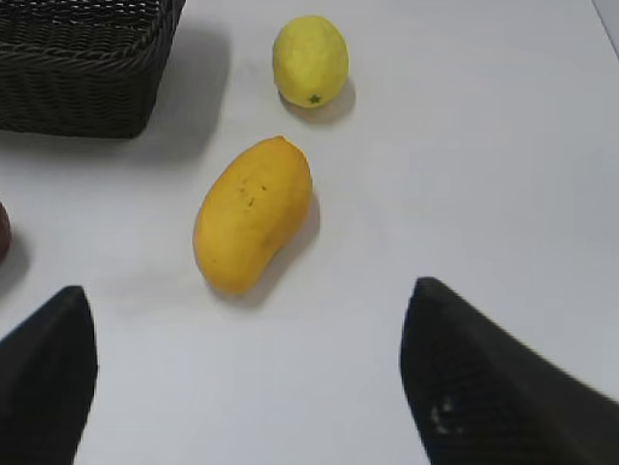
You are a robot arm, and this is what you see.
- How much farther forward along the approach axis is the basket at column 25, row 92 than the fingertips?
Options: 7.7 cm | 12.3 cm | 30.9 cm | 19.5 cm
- 30.9 cm
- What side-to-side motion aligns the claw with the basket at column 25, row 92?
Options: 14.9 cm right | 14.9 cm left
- 14.9 cm left
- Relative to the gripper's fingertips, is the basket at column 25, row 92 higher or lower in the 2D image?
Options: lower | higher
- higher
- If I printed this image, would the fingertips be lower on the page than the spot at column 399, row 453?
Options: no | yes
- no
